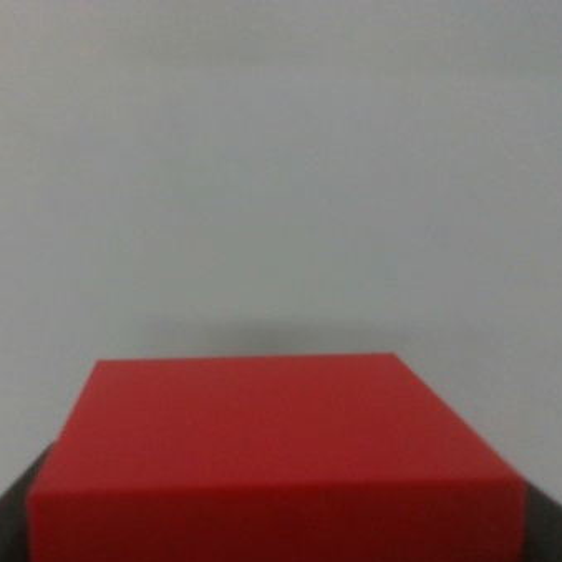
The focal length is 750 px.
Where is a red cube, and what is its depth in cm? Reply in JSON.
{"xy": [276, 473], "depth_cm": 9.1}
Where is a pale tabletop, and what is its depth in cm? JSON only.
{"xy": [208, 199], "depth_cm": 24.7}
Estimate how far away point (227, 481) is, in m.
0.09
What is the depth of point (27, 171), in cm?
24.3
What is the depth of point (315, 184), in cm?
24.9
